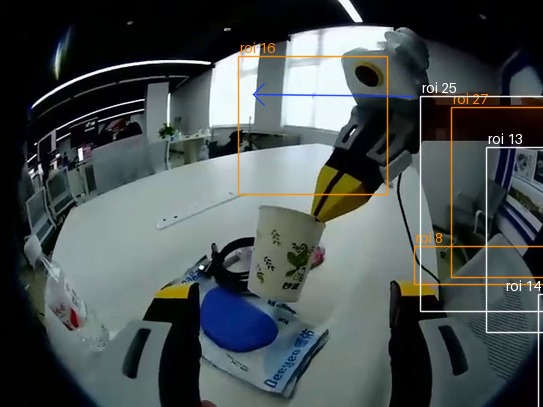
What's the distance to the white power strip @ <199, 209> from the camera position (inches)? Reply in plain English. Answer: The image puts the white power strip @ <199, 209> at a depth of 17.5 in.
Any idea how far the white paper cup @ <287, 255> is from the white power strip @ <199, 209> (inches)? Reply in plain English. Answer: The 3D distance between the white paper cup @ <287, 255> and the white power strip @ <199, 209> comes to 15.2 in.
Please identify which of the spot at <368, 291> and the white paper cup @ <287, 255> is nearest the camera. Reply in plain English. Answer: In the depth comparison of the spot at <368, 291> and the white paper cup @ <287, 255>, the closer one is the white paper cup @ <287, 255>.
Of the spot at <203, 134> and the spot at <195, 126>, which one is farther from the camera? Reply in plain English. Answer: Measured from the camera, the farther of the spot at <195, 126> and the spot at <203, 134> is the spot at <195, 126>.
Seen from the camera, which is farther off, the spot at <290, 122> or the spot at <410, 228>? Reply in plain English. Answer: Of the spot at <290, 122> and the spot at <410, 228>, the one with the larger depth is the spot at <290, 122>.
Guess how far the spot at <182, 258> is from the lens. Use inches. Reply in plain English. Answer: The estimated depth of the spot at <182, 258> from the camera is 11.1 in.
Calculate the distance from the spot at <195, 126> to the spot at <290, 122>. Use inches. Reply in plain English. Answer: Measured point to point, the spot at <195, 126> and the spot at <290, 122> are 123.1 in apart.
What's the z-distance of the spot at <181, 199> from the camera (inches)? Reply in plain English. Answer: The spot at <181, 199> sits 19.5 in from the camera.
